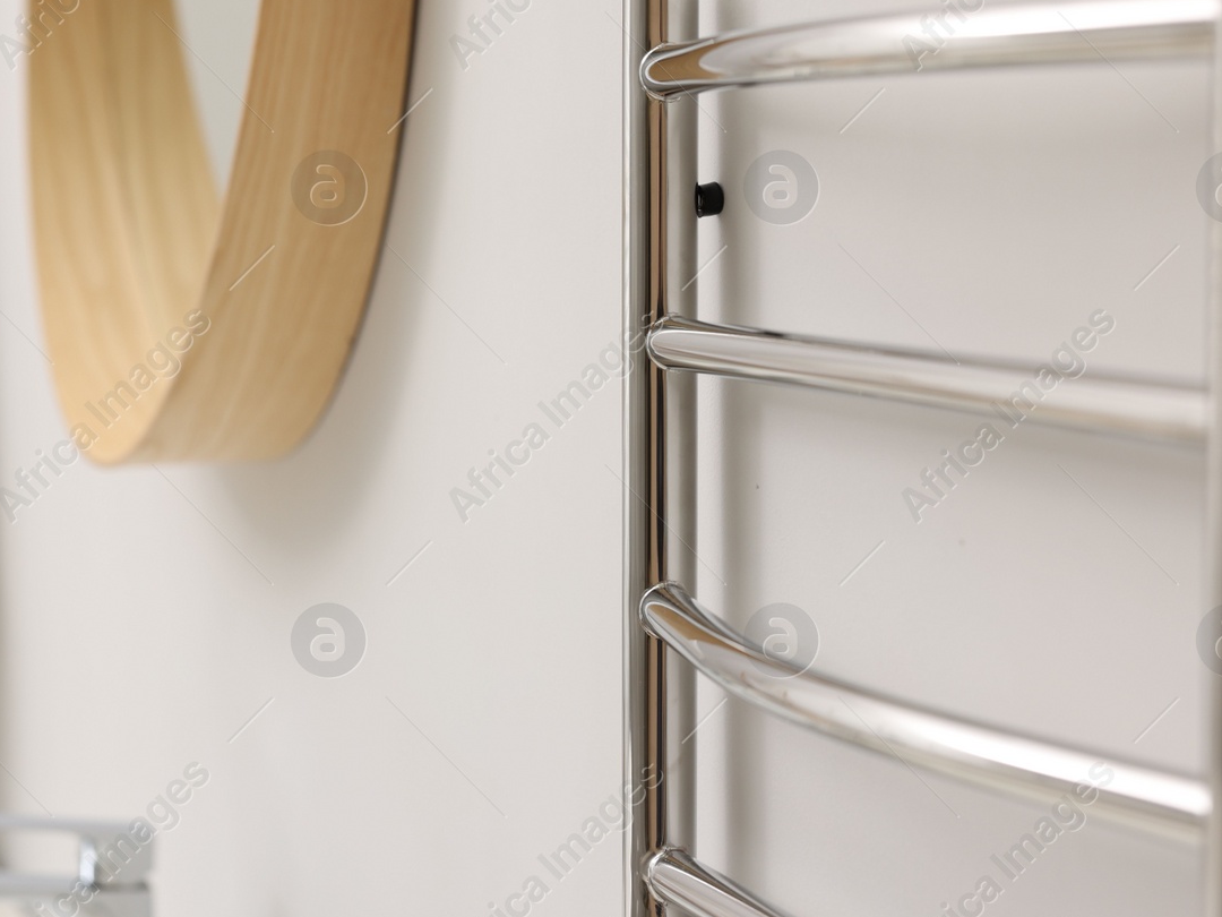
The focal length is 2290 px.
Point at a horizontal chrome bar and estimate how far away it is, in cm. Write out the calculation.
Position in the image: (947, 40)
Opposite edges: (643, 67), (1219, 18)
Apparent size = √((1219 − 643)² + (67 − 18)²) = 578 px
True size ≈ 18.5 cm
Distance = focal length × true size / apparent size = 2290 × 18.5 / 578 = 73.3 cm
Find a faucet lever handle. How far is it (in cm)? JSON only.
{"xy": [93, 843], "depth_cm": 131.9}
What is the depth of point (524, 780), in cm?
101.2
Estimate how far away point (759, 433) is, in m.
0.872
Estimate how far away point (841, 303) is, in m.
0.837
